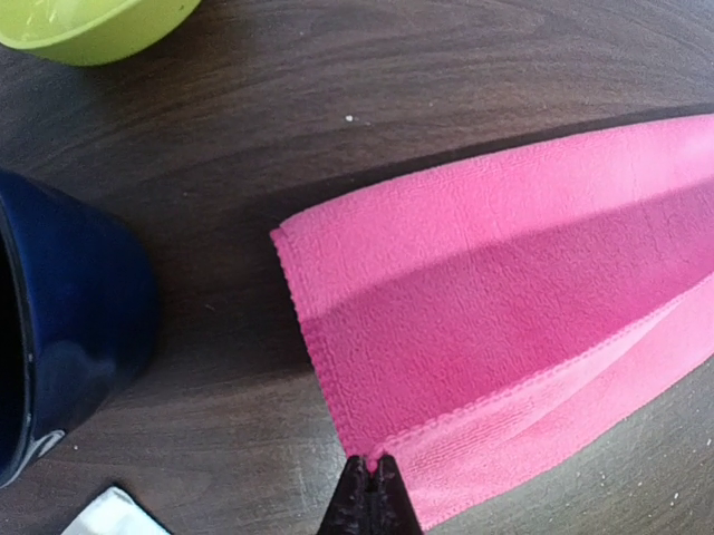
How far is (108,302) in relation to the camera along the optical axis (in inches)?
3.56

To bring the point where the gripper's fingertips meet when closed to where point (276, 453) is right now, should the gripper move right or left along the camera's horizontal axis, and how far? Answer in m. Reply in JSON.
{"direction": "left", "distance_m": 0.039}

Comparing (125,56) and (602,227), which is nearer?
(125,56)

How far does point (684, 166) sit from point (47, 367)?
313mm

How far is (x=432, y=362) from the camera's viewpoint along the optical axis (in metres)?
0.14

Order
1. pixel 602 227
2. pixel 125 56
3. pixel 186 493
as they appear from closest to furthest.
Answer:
1. pixel 125 56
2. pixel 186 493
3. pixel 602 227

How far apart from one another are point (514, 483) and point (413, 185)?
15.4cm

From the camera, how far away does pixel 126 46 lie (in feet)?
0.36

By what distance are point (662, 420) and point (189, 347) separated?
0.28m

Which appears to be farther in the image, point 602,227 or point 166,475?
point 602,227

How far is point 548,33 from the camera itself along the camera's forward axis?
0.537 ft

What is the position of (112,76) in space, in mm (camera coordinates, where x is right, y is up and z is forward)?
(-119, 95, 131)

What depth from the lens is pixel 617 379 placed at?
0.17 m

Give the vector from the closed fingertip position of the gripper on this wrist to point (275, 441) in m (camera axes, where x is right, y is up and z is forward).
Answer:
(-0.040, -0.016, 0.052)

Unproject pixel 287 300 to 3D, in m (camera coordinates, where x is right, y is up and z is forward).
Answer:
(-0.031, -0.008, 0.145)

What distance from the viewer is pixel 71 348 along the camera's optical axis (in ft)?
0.22

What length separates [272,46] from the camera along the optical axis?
14.2 centimetres

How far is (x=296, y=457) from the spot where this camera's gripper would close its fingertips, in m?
0.07

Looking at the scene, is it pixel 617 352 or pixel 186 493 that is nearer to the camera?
pixel 186 493

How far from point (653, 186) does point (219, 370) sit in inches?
9.75

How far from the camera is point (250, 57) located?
0.14 meters

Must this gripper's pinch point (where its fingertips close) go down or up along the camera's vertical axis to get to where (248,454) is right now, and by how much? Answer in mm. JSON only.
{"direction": "down", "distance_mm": 22}

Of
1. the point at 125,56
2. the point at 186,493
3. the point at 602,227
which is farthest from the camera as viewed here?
the point at 602,227

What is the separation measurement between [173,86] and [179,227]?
0.07 meters

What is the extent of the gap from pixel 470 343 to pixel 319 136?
0.340 feet

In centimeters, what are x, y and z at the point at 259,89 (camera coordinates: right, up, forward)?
(-4.6, 8.1, 14.2)

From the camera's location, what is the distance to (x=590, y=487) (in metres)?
0.17
